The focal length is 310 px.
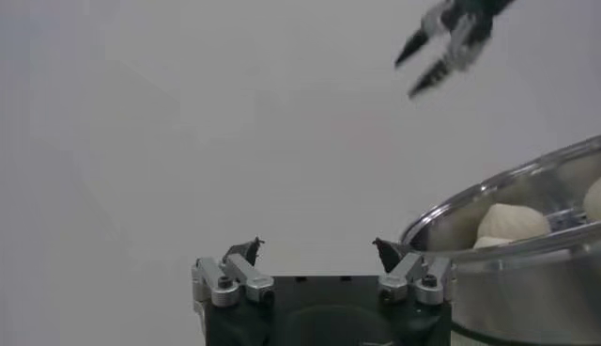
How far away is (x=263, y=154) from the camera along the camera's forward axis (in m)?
0.594

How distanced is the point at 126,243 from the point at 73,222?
0.107m

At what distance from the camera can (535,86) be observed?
619mm

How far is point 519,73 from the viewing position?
2.039ft

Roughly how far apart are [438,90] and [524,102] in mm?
178

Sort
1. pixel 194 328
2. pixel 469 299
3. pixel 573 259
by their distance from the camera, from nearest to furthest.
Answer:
pixel 573 259, pixel 469 299, pixel 194 328

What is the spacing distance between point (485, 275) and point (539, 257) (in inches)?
1.45

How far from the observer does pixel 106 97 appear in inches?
23.23

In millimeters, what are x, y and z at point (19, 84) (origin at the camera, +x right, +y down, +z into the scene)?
(-541, -172, 585)

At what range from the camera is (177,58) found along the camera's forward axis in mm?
598

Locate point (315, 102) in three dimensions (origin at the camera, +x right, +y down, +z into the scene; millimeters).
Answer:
(27, -139, 604)

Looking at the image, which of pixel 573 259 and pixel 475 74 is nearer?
pixel 573 259

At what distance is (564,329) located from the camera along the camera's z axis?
0.187m

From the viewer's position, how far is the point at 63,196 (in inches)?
22.74

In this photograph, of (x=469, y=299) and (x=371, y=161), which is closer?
(x=469, y=299)

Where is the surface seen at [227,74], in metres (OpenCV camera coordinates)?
(-0.145, -0.194, 0.601)

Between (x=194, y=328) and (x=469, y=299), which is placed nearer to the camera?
(x=469, y=299)

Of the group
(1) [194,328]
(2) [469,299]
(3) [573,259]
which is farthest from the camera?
(1) [194,328]

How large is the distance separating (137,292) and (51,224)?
0.208 metres

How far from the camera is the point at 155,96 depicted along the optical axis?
593 millimetres

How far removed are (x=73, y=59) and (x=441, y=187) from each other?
2.470 feet

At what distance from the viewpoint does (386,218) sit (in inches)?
23.20

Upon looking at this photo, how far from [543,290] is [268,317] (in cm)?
17.3
